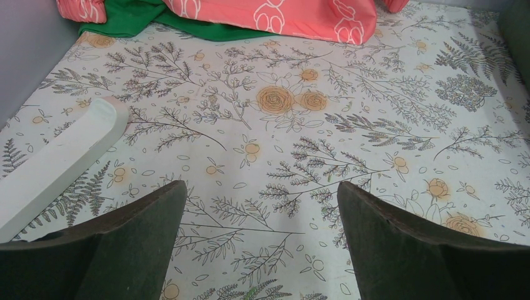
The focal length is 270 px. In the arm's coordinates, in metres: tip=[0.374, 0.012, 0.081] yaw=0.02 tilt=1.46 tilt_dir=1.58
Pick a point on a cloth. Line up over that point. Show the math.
Cloth: at (131, 14)
Going straight down, the gripper lands at: (258, 228)
Gap right in the image ≈ -0.164 m
Gap up in the image ≈ 0.264 m
Image right, in the arm's axes = (cos(yaw), sin(yaw)) = (cos(0.02), sin(0.02)) = (1.000, 0.020)
Image up, in the arm's axes = (-sin(yaw), cos(yaw)) = (-0.020, 1.000)
Move = gap right × image right + gap up × image up = -0.164 × (1.000, 0.020) + 0.264 × (-0.020, 1.000) = (-0.169, 0.261) m
New position = tip + move = (0.374, 0.012) + (-0.169, 0.261) = (0.205, 0.273) m
Length of the move = √((-0.169)² + 0.261²) = 0.311 m
Lined up before moving (within 0.02 m)? 0.311 ≥ 0.02, so no
